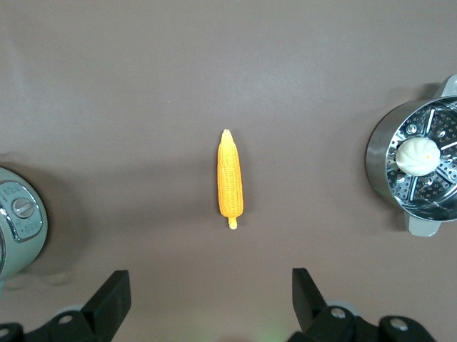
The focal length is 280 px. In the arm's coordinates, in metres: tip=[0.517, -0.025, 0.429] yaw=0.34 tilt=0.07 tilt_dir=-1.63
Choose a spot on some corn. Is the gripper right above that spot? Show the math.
Corn: at (230, 179)
Going straight down, the gripper lands at: (227, 167)
Offset right in the image ~ 0.005 m
Offset up in the image ~ -0.023 m
Image right, in the arm's axes = (cos(yaw), sin(yaw)) = (cos(0.34), sin(0.34)) = (0.943, 0.333)
Image up, in the arm's axes = (-sin(yaw), cos(yaw)) = (-0.333, 0.943)
Move = offset right * image right + offset up * image up = 0.005 * (0.943, 0.333) + (-0.023) * (-0.333, 0.943) = (0.012, -0.020) m
Goal = tip + move = (0.517, -0.025) + (0.012, -0.020) = (0.529, -0.045) m
Distance to move = sqrt(0.012**2 + (-0.020)**2) = 0.023 m
Lined up (within 0.02 m)? 0.023 >= 0.02, so no
